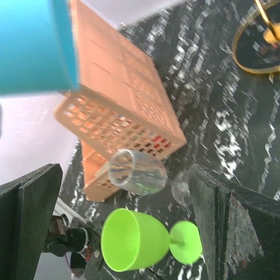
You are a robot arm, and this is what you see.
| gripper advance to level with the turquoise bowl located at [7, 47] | 0.9 centimeters |
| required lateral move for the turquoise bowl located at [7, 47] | left |
